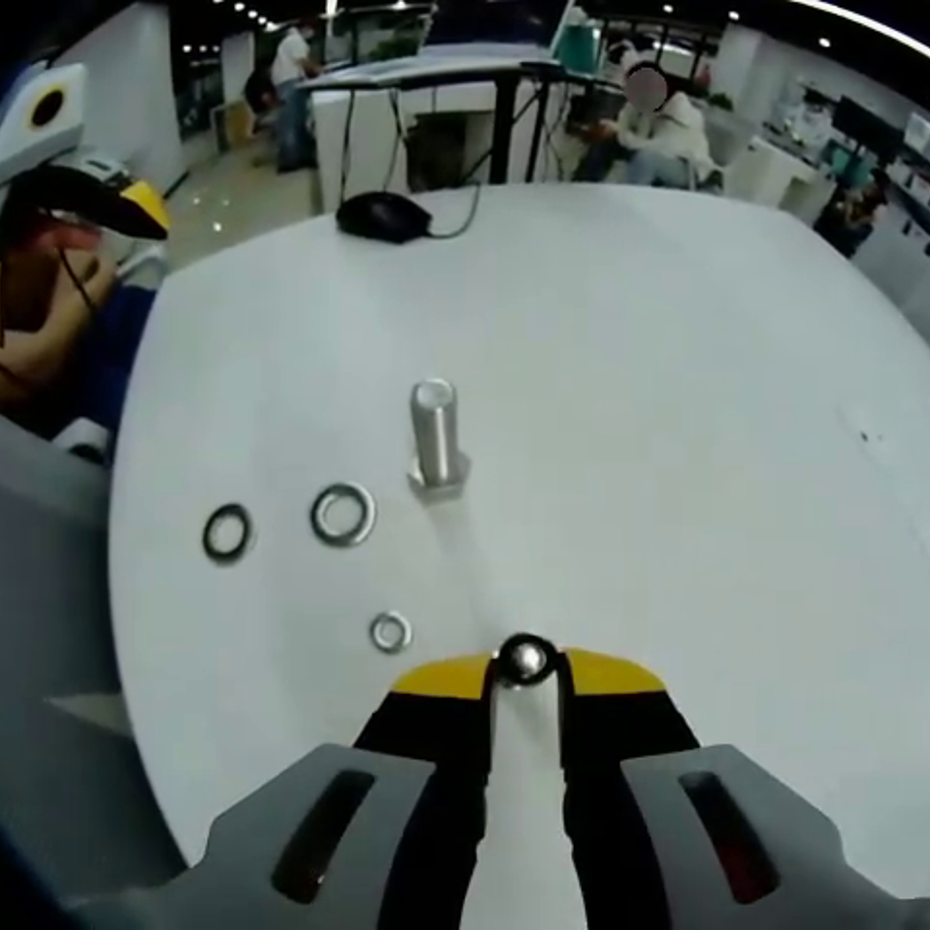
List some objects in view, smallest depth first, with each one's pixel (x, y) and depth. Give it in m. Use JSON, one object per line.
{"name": "silver metal bolt", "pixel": [529, 659], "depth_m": 0.121}
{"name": "metal washer ring", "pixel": [390, 632], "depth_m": 0.173}
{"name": "silver metal bolt", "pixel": [438, 469], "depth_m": 0.194}
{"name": "metal washer ring", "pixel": [340, 491], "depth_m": 0.206}
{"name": "black computer mouse", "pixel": [392, 217], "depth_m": 0.329}

